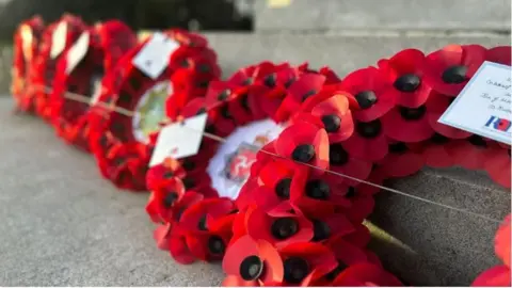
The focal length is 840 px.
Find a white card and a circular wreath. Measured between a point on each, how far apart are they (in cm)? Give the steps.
White card: at (179, 140), depth ~ 153.3 cm
Circular wreath: at (145, 95), depth ~ 180.4 cm
Difference across the image ~ 13.9 cm
Depth difference = 180.4 - 153.3 = 27.1 cm
Total distance = sqrt(difference across the image**2 + depth difference**2) = sqrt(13.9**2 + 27.1**2) = 30.5 cm
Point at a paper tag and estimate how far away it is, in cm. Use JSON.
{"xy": [240, 156], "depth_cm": 148.4}
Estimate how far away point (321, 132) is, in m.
1.262
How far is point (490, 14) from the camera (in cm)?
172.6
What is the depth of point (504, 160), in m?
1.215
